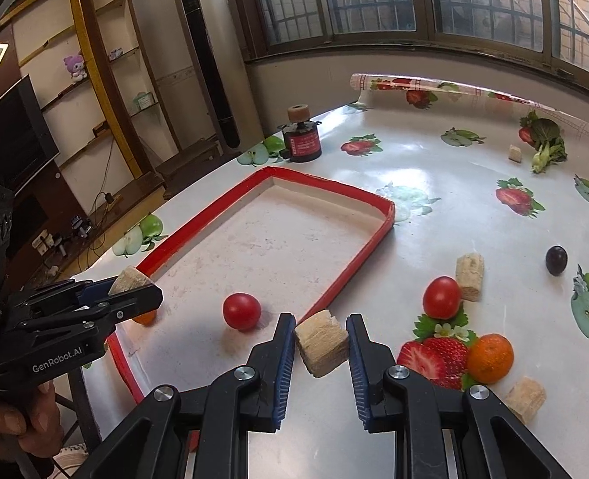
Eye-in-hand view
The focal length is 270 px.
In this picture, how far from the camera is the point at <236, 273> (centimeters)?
Approx. 27.8 cm
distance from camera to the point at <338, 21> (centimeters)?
Approx. 130.9 cm
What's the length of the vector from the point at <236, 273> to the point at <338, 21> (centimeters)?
Approx. 180.7 cm
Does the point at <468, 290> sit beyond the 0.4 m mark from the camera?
No
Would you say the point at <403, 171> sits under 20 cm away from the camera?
No
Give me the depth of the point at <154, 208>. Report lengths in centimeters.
Approx. 165.9 cm
